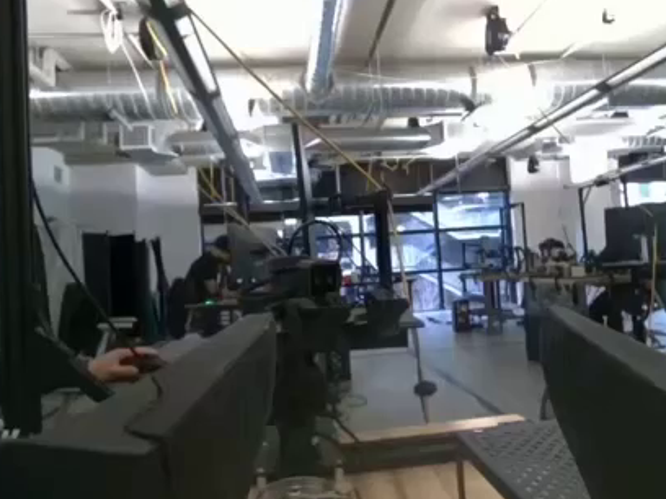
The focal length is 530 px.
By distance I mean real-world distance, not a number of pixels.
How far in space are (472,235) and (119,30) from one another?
12.044 ft

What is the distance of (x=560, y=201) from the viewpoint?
5333 mm

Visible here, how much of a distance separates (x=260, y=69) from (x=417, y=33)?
1220 millimetres

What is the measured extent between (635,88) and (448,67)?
1658 mm

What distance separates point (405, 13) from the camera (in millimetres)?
3488

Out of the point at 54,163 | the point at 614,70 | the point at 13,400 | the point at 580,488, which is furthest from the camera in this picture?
the point at 54,163

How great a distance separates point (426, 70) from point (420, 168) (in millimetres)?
1467

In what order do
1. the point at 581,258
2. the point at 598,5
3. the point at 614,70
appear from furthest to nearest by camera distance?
the point at 581,258 > the point at 614,70 > the point at 598,5

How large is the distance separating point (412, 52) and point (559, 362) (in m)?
4.228

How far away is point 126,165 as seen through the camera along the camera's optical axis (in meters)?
4.819

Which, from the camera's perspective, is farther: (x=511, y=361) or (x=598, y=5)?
(x=511, y=361)

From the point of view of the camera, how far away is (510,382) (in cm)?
435.7

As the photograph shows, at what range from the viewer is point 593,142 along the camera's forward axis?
207.60 inches

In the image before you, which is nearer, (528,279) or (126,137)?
(126,137)

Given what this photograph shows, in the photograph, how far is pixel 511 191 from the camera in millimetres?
5396

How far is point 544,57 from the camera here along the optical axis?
4124 millimetres

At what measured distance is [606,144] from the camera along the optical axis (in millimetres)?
5249

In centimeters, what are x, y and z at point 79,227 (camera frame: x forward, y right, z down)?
(468.2, -217.9, -19.3)

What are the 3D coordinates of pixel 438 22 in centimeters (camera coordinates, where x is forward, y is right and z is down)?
(359.3, 73.3, -157.8)

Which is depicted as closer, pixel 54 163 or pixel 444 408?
pixel 444 408

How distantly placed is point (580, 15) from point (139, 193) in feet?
12.645

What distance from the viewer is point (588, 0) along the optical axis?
340.1 cm

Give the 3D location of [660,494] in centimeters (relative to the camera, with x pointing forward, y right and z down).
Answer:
(7.0, 4.5, 3.3)
